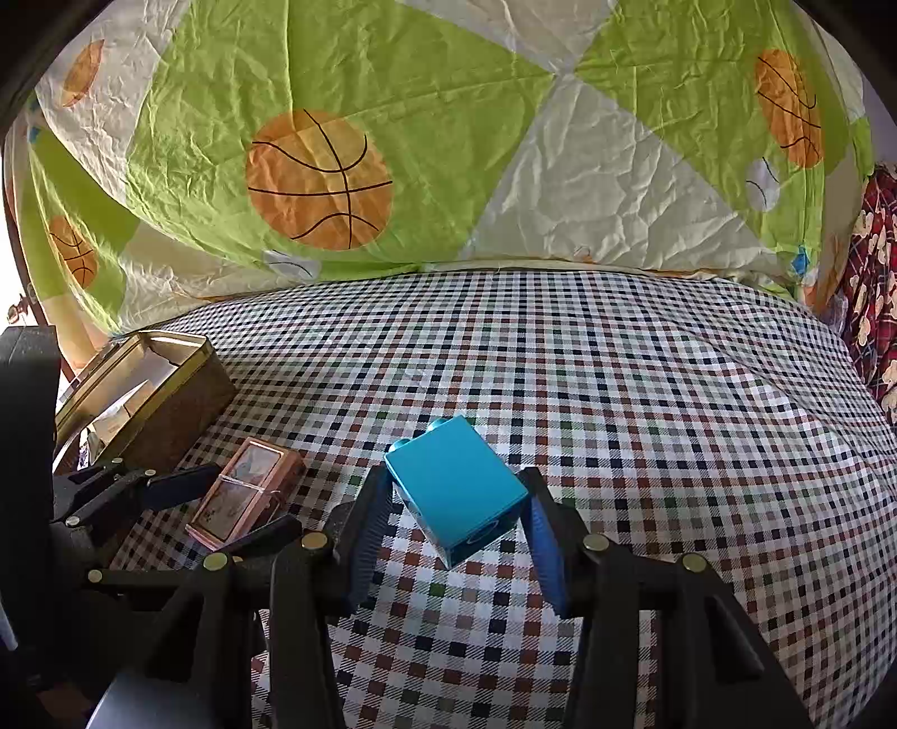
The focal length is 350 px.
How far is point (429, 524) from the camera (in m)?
0.09
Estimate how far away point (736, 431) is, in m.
0.16
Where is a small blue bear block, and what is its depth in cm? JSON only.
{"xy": [462, 494], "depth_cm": 10.0}
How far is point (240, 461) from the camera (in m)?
0.17
